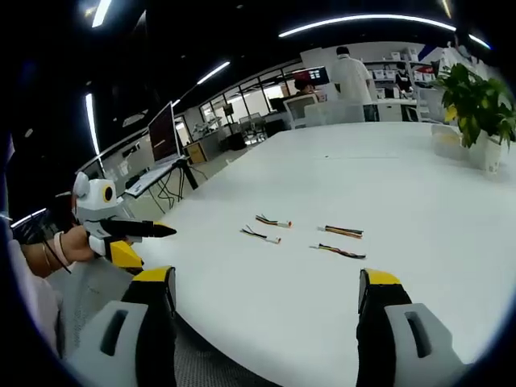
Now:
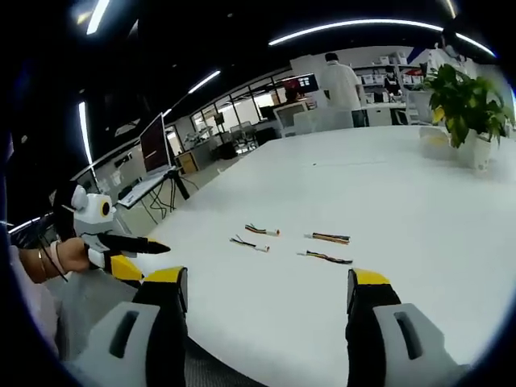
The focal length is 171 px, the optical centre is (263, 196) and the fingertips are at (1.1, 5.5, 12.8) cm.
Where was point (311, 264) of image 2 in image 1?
[323, 257]
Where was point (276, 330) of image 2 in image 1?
[285, 326]
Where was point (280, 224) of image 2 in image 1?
[292, 216]
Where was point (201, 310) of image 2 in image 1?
[206, 303]
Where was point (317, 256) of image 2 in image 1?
[329, 250]
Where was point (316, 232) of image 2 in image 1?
[329, 225]
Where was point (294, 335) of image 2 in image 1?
[304, 331]
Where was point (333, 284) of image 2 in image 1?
[345, 279]
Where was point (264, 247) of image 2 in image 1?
[275, 238]
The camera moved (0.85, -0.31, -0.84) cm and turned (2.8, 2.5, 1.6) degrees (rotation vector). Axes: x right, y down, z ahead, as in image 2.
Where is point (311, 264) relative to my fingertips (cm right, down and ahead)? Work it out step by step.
Match in image 1: (323, 257)
Lens distortion: small
With the camera's turn undone = (323, 257) rotated by (-2.8, -2.5, -1.6) degrees = (318, 264)
Shift in x = 318 - 311 = 7 px, too small to triangulate
Depth ≈ 24.6 cm
Right of the camera ≈ 7.5 cm
Down from the camera ≈ 10.6 cm
From the fingertips = (right, down, depth) - fingertips = (7.5, 10.6, 24.6) - (1.1, 5.5, 12.8) = (6.4, 5.1, 11.8) cm
Between the fingers? no
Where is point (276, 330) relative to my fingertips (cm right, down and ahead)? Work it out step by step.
Match in image 1: (285, 326)
Lens distortion: too large to triangulate
Depth ≈ 16.6 cm
Right of the camera ≈ 1.6 cm
Down from the camera ≈ 17.0 cm
From the fingertips = (right, down, depth) - fingertips = (1.6, 17.0, 16.6) - (1.1, 5.5, 12.8) = (0.5, 11.5, 3.8) cm
Between the fingers? no
